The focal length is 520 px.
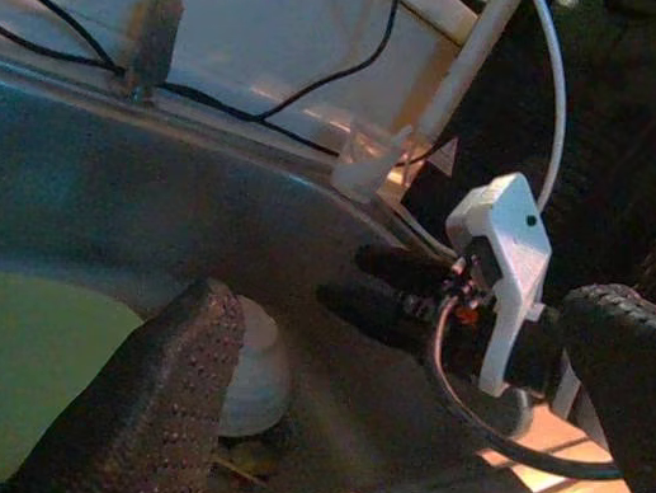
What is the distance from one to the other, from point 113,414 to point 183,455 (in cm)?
1.3

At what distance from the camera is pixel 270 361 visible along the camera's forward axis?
459mm

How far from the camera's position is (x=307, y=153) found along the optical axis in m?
0.607

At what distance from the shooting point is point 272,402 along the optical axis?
1.498 feet

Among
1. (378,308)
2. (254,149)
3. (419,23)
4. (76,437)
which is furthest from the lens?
(419,23)

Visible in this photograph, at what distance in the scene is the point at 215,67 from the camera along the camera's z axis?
537 mm

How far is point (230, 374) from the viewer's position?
92mm

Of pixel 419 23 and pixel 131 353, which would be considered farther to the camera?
pixel 419 23

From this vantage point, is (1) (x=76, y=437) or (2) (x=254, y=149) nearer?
(1) (x=76, y=437)

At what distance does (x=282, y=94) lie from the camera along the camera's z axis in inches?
23.28

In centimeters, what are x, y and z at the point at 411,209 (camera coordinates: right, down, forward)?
(9.5, -4.1, 58.3)

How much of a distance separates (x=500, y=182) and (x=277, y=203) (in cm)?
31.5

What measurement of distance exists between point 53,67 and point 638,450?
0.469 m

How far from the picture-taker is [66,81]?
40.8 centimetres

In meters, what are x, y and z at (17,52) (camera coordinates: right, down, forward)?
(-0.236, -0.147, 0.405)

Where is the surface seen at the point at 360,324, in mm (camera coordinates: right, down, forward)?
(18, 43, 277)

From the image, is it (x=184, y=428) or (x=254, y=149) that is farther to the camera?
(x=254, y=149)

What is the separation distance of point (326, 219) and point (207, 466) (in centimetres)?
46.2

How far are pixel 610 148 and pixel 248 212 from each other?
13.41 inches

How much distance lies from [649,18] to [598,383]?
46.1cm

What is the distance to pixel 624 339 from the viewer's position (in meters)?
0.080

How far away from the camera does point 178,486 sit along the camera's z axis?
70 mm

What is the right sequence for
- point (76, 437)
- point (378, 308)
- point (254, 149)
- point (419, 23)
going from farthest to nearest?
point (419, 23) > point (254, 149) > point (378, 308) > point (76, 437)
